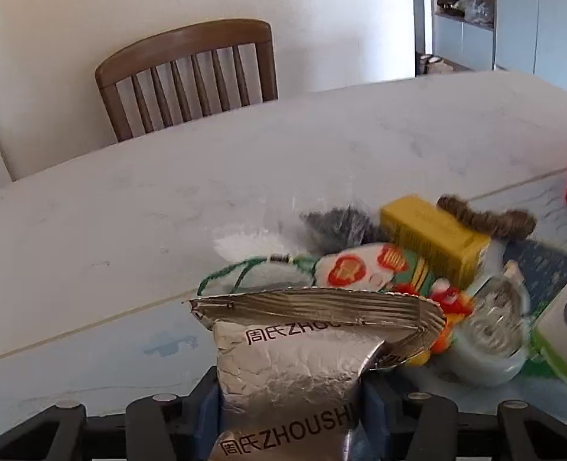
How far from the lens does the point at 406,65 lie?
1.36 m

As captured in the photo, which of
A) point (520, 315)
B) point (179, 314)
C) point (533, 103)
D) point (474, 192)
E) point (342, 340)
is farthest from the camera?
point (533, 103)

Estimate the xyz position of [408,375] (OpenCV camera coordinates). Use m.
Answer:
(0.067, 0.076, 0.221)

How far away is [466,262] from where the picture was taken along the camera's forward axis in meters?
0.24

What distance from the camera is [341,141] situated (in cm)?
45.2

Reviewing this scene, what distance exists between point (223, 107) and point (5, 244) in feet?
2.79

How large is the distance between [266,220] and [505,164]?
23.5 cm

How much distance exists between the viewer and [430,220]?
0.911ft

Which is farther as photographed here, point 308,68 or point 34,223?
point 308,68

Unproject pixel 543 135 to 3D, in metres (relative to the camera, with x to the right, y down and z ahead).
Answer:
(0.291, -0.113, 0.429)

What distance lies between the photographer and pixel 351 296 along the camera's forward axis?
0.14 metres

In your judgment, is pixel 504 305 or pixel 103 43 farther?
pixel 103 43

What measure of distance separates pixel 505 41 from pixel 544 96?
85.39 inches

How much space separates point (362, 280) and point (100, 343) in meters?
0.17

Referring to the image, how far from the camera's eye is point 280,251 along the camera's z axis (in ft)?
0.97

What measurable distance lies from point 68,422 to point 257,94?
45.78 inches

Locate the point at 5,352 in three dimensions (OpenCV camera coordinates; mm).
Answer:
(-207, 85, 271)

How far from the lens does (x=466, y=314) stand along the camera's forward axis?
20.1cm

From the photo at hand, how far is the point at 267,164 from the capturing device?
428 millimetres

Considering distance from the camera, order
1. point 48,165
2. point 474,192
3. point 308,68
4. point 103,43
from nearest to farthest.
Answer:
point 474,192 → point 103,43 → point 48,165 → point 308,68

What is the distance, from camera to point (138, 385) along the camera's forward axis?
240 mm

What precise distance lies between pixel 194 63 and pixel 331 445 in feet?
3.68

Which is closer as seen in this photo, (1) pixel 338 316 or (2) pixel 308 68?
(1) pixel 338 316
